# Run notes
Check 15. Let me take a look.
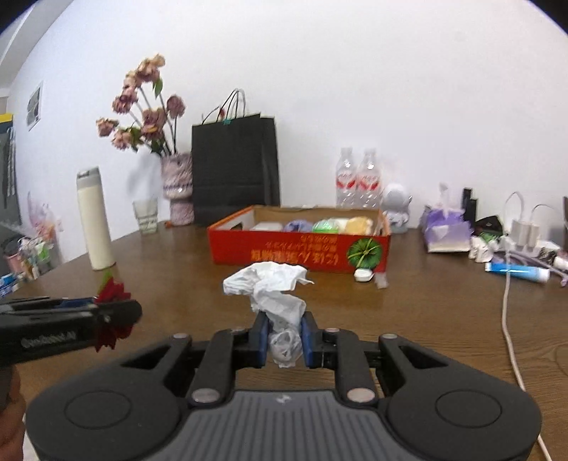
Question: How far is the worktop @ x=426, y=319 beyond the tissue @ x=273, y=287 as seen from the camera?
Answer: 170 millimetres

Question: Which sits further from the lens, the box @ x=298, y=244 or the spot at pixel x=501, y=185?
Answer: The spot at pixel x=501, y=185

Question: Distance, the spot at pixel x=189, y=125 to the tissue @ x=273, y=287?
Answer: 909 millimetres

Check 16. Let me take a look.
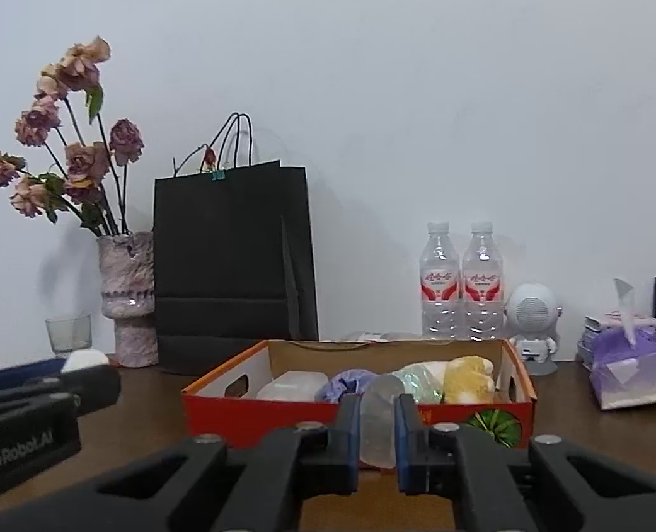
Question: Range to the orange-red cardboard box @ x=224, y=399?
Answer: 416 millimetres

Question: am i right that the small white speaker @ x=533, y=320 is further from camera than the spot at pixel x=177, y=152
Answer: No

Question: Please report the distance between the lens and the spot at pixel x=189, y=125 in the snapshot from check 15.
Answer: 823 millimetres

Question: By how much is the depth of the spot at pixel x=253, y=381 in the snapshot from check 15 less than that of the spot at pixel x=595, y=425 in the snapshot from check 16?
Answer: 197 millimetres

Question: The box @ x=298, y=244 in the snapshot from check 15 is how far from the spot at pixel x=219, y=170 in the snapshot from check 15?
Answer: 428 millimetres

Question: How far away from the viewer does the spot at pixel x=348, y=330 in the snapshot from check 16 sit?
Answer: 784 millimetres

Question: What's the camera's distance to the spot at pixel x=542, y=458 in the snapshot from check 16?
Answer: 74 millimetres

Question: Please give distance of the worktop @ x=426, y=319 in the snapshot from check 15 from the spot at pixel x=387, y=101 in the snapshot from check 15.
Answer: 620 millimetres

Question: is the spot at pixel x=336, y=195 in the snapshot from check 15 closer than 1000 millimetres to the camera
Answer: Yes

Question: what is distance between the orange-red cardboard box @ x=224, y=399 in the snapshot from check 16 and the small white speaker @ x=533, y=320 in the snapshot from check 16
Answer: 446 millimetres

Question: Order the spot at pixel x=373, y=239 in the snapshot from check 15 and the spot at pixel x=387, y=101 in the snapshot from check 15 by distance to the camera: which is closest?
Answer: The spot at pixel x=373, y=239 in the snapshot from check 15

